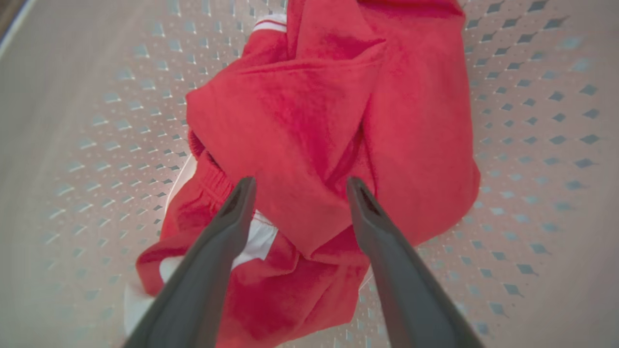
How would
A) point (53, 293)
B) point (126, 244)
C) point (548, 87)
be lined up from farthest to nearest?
1. point (126, 244)
2. point (548, 87)
3. point (53, 293)

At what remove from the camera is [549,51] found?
0.12 m

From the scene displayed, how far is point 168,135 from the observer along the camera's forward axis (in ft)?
0.54

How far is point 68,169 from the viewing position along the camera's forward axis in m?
0.11

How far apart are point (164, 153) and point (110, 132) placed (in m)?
0.05

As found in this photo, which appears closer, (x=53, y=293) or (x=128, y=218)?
(x=53, y=293)

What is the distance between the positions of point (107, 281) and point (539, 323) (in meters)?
0.22

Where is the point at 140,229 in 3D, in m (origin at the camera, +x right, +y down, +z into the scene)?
(-0.124, 0.046, 0.168)

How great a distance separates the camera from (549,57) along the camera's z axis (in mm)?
121

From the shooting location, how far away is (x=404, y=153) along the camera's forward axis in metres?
0.14

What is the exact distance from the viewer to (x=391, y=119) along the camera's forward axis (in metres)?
0.14

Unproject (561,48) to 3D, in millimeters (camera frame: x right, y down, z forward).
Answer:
(129, -62, 114)

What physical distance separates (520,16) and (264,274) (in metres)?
0.20

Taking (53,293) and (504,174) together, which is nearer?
(53,293)

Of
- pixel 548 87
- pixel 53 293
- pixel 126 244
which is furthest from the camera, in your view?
pixel 126 244

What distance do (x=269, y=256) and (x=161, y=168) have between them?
0.351ft

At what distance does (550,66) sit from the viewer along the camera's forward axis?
12.3 cm

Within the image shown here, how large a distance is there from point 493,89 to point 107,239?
0.891 feet

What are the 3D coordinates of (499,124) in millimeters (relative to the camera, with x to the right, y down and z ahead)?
(129, -29, 159)

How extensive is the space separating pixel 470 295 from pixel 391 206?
6.6 centimetres

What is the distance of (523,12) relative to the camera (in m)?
0.12

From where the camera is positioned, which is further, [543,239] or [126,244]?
[126,244]

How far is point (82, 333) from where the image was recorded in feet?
0.36
